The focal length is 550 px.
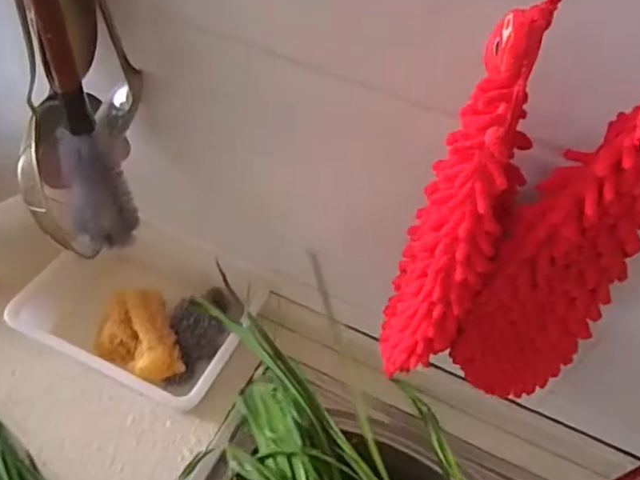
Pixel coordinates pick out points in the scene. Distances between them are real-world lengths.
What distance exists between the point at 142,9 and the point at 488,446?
609 mm

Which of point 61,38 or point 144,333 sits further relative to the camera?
point 144,333

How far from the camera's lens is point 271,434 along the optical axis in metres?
0.52

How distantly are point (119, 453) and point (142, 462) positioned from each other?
0.095 ft

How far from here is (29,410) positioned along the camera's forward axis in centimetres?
64.3

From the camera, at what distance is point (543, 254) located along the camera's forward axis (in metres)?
0.37

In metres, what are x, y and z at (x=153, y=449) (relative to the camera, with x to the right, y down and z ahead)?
(-0.189, 0.237, 0.628)

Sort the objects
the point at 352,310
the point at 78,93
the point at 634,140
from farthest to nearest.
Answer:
1. the point at 352,310
2. the point at 78,93
3. the point at 634,140

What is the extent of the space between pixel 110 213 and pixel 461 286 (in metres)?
0.34

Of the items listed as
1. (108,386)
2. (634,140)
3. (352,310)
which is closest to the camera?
(634,140)

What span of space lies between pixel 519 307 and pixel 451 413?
30.8cm

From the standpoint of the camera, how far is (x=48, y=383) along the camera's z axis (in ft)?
2.18

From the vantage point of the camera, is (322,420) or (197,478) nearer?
(322,420)

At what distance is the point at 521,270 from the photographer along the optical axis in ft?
1.26

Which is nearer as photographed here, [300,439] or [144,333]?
[300,439]

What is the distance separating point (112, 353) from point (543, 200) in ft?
1.72

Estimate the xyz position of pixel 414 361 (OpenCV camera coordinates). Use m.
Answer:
(0.075, 0.097, 0.443)

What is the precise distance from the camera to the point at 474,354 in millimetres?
464

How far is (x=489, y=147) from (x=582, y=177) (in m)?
0.06

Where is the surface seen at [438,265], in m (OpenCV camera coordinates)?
(0.080, 0.017, 0.375)

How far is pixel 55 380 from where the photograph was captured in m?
0.67

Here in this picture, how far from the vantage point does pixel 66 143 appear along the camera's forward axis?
1.537 feet

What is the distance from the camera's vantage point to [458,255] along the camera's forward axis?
0.36 m
